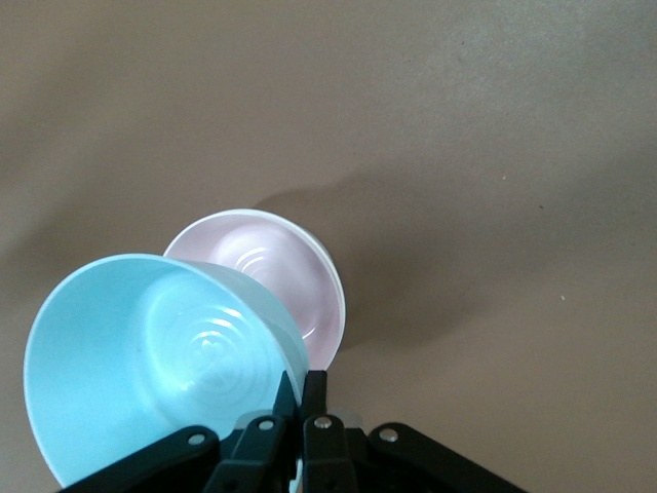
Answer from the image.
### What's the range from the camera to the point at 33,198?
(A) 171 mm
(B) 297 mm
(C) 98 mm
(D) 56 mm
B

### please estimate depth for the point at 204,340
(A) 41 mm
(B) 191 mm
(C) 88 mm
B

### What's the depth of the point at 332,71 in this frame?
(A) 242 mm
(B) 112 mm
A

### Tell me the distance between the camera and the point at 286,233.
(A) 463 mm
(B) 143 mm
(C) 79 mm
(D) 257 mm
D

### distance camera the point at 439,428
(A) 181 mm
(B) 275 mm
B

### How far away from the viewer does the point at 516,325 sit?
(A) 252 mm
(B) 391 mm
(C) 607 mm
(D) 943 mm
A

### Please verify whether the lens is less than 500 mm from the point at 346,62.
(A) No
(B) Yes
B

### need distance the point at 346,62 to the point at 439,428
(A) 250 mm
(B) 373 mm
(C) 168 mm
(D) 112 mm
A

